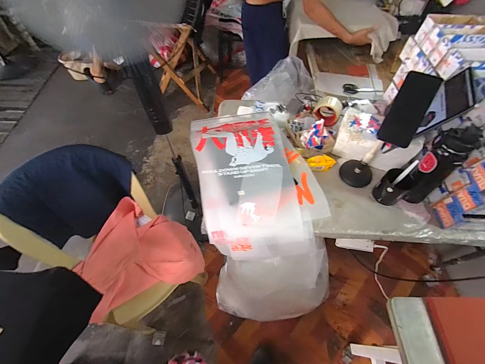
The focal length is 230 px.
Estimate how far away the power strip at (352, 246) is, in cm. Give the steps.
Edges: (335, 241), (374, 246)
Real size parallel to the image plane ~ 13.8 cm
Apparent size = sqrt((374 - 335)**2 + (246 - 241)**2) = 39 px
Distance from the camera = focal length * real size / apparent size = 230 * 13.8 / 39 = 81.4 cm
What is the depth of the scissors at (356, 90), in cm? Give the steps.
Edges: (342, 88), (382, 91)
Real size parallel to the image plane ~ 18.9 cm
Apparent size = sqrt((382 - 342)**2 + (91 - 88)**2) = 40 px
Distance from the camera = focal length * real size / apparent size = 230 * 18.9 / 40 = 108.7 cm
